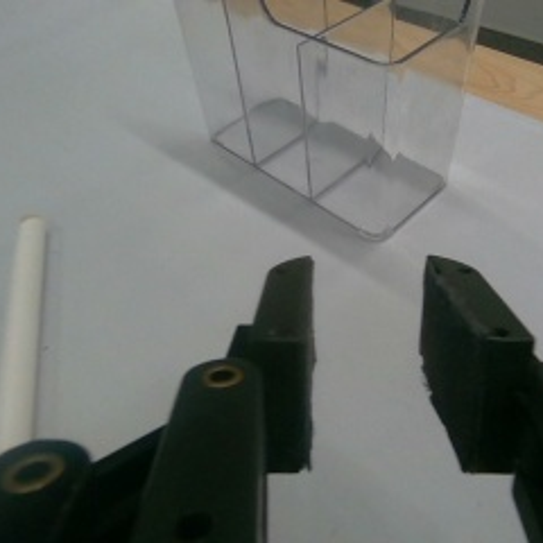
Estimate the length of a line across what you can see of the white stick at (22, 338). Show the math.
Actual size ≈ 1.3 cm
Edge pixels: (2, 336), (38, 341)
Size in pixels = √((38 - 2)² + (341 - 336)²) = 36 px
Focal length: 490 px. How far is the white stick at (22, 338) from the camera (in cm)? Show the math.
Depth = focal length × actual size / size in pixels = 490 × 1.3 / 36 = 17.7 cm
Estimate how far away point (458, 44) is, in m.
0.181
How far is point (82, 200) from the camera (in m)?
0.254
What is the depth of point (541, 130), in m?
0.277
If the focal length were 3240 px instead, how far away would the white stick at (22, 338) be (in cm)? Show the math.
Depth = focal length × actual size / size in pixels = 3240 × 1.3 / 36 = 117.0 cm
